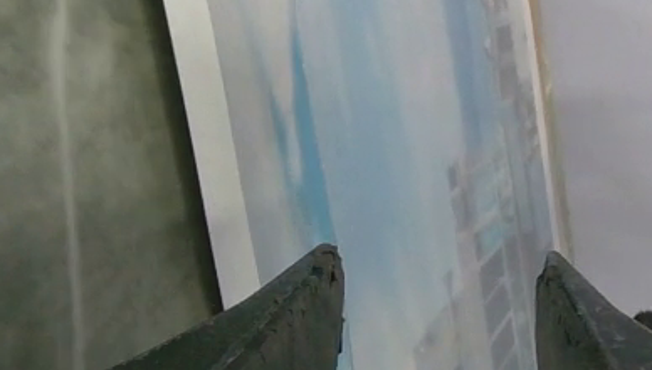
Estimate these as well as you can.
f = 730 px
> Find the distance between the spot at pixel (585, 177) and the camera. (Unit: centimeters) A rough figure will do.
Roughly 52 cm.
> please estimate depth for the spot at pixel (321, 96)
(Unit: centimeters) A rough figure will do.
Roughly 21 cm.
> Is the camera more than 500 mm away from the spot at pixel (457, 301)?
No.
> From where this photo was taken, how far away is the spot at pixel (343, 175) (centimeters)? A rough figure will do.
Roughly 22 cm.
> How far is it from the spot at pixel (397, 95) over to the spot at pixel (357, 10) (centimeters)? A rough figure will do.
Roughly 4 cm.
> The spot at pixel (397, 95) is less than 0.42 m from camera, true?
Yes.
